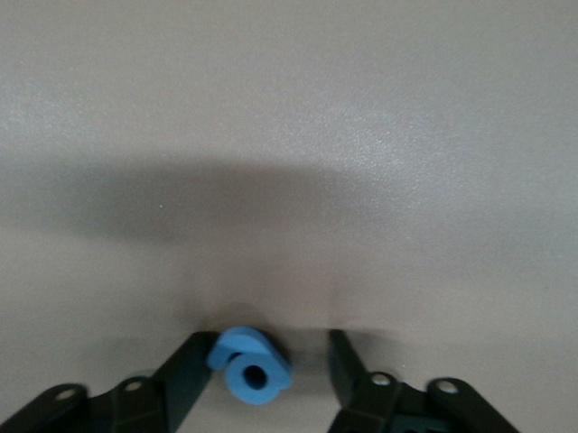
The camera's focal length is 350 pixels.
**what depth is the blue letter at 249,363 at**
Measured from the camera, the blue letter at 249,363 is 5.6 inches away.

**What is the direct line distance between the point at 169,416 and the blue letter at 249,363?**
Straight-line distance, the point at 169,416 to the blue letter at 249,363: 2.2 inches.

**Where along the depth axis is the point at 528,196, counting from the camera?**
The camera sees the point at 528,196 at a depth of 5.6 inches.

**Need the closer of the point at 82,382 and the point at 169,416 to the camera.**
The nearer to the camera, of the point at 82,382 and the point at 169,416, is the point at 169,416.

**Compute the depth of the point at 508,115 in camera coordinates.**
The scene depth at the point at 508,115 is 5.5 inches.

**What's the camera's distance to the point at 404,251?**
The camera sees the point at 404,251 at a depth of 5.7 inches.

